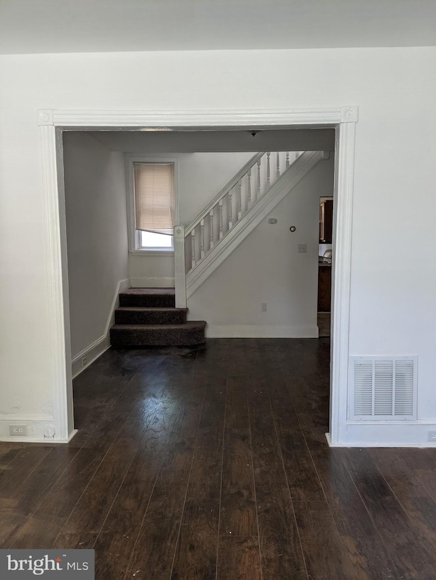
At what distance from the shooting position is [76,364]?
168 inches

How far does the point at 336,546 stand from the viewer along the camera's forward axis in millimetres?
1898

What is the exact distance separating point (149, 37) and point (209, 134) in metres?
2.24

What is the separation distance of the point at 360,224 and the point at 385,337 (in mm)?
758

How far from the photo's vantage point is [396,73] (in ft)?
8.43

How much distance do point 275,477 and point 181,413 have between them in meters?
1.09

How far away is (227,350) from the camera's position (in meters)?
5.20

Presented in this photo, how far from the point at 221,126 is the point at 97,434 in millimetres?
2279

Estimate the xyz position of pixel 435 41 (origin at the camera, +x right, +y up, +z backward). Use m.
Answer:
(1.28, 1.46, -2.47)

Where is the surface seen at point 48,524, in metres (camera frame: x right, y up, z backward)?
(-0.82, -1.14, -2.04)

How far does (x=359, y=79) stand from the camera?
2.58 m

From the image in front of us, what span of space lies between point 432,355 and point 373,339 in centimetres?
40

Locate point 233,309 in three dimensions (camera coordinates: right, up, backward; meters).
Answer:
(0.21, -0.28, -5.86)

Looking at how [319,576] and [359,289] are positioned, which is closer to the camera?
[319,576]

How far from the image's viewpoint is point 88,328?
4.67 m

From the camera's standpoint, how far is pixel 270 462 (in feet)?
8.63

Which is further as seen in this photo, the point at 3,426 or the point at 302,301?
the point at 302,301

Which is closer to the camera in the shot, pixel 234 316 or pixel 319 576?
pixel 319 576

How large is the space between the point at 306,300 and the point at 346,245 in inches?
124

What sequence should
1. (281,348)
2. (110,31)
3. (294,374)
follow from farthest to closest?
(281,348)
(294,374)
(110,31)

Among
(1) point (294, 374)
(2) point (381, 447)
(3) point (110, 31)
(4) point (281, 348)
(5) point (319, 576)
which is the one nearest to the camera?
(5) point (319, 576)

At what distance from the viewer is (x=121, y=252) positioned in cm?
623

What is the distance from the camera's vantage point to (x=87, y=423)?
3164 millimetres
